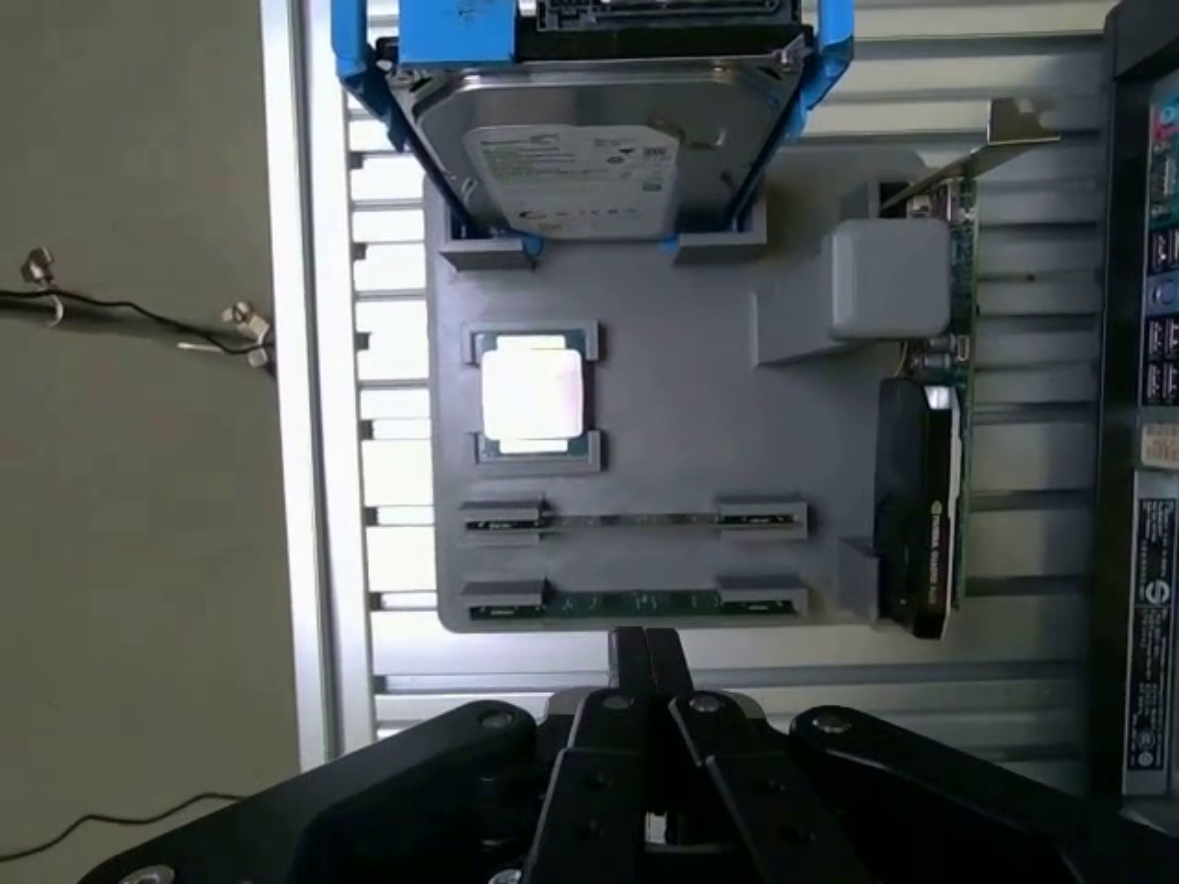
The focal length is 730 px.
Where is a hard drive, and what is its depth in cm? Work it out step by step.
Pixel: (601, 139)
Edge pixels: (384, 119), (804, 119)
Size in pixels = 804 - 384 = 420 px
True size ≈ 10.8 cm
Distance = focal length · true size / size in pixels = 730 · 10.8 / 420 = 18.8 cm
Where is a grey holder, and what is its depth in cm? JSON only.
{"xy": [682, 424], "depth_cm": 31.8}
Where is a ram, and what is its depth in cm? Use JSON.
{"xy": [638, 603], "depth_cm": 31.4}
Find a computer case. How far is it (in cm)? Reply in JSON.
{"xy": [1150, 369], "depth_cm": 29.7}
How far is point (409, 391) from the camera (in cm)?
32.9
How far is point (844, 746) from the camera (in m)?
0.10
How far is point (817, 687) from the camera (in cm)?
33.4
